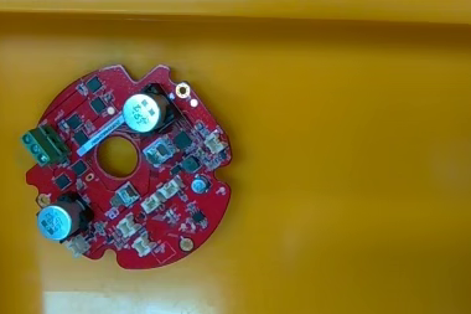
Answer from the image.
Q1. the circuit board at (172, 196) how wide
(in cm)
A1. 8.4 cm

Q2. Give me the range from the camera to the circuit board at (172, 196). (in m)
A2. 0.216 m

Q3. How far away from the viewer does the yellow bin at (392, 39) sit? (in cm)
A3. 20.9 cm

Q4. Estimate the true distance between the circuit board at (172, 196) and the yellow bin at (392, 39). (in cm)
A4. 11.7 cm

